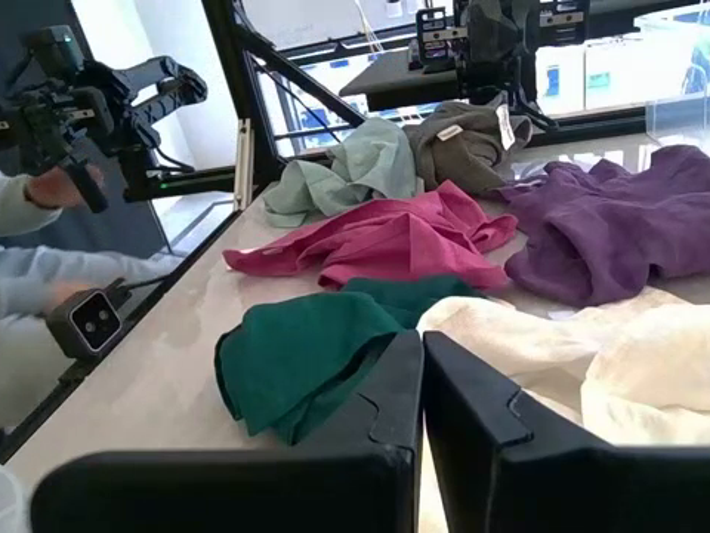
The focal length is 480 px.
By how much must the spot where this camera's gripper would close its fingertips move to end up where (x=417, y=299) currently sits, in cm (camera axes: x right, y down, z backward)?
(3.1, 0.5, -24.6)

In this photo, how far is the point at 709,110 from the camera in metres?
0.533

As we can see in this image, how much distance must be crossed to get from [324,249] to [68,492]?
43.1cm

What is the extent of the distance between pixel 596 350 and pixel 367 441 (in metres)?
0.220

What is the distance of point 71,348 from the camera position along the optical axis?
0.430 metres

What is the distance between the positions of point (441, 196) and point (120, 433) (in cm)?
35.9

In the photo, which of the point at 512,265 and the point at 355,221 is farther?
the point at 355,221

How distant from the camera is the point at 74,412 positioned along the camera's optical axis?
0.374 meters

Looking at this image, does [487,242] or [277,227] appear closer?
[487,242]

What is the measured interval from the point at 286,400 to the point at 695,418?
0.714ft

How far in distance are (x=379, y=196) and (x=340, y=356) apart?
275mm

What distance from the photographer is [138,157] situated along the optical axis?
2.652 ft

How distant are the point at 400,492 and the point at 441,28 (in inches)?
24.18

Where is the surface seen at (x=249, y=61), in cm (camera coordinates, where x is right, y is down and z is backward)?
(-15.0, -29.3, -69.9)

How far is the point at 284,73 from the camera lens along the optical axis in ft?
2.317

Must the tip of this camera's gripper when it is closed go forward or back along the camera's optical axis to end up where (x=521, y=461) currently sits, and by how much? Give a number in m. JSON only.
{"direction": "back", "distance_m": 0.056}

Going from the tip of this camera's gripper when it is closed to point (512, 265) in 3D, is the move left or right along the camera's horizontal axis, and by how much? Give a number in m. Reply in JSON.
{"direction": "right", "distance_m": 0.114}

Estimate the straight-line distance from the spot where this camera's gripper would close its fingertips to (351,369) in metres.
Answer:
0.203

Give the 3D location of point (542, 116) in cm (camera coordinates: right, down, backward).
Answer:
(27.3, -21.8, -68.7)

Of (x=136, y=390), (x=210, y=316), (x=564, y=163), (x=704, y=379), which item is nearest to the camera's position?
(x=704, y=379)

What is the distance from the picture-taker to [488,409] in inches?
2.68

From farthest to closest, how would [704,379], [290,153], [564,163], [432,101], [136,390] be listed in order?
[432,101] > [290,153] > [564,163] > [136,390] > [704,379]

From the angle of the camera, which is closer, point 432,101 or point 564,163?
point 564,163

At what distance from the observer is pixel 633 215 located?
357 millimetres

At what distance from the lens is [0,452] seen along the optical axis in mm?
353

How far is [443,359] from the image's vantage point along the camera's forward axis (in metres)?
0.088

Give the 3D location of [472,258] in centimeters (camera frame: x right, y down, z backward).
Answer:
(9.4, -0.6, -37.9)
